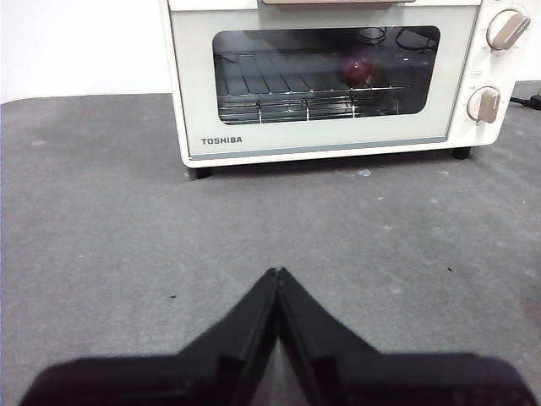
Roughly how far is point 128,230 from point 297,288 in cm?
28.5

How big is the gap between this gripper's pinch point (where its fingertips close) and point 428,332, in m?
0.18

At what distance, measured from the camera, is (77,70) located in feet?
2.27

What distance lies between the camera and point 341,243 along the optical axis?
0.34 metres

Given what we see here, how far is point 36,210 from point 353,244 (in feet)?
1.02

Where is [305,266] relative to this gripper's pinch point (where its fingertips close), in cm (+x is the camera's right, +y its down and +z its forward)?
(2.2, 2.3, 19.2)

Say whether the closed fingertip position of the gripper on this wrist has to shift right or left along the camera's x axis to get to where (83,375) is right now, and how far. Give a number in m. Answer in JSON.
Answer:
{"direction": "left", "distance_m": 0.028}

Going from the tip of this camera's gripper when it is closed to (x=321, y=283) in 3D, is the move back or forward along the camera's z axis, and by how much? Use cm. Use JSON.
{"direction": "forward", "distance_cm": 17.6}

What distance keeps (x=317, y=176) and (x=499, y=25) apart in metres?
0.23

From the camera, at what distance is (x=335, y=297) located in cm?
28.7

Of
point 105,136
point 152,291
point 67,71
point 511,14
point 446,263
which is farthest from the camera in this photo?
point 67,71

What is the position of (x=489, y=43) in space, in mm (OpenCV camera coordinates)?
(208, -157, 379)

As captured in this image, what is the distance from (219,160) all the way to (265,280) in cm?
30.3

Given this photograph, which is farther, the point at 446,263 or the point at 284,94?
the point at 284,94

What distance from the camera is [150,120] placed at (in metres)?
0.60

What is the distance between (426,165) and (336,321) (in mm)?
416

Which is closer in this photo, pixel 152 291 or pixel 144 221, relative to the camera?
pixel 152 291

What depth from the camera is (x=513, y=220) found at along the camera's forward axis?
369mm

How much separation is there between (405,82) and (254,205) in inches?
7.89

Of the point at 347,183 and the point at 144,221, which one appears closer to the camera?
the point at 144,221

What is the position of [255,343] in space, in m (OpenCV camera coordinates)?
(-0.005, 0.031, 0.084)

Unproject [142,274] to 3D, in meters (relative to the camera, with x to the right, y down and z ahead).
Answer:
(-0.108, 0.057, 0.307)

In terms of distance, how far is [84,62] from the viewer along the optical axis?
0.69 metres

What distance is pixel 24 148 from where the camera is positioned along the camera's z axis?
51.0 cm

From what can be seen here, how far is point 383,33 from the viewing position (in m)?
0.37

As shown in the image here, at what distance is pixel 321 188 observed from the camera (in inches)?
16.59

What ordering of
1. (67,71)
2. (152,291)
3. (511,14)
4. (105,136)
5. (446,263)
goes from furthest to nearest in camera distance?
(67,71) > (105,136) > (511,14) > (446,263) > (152,291)
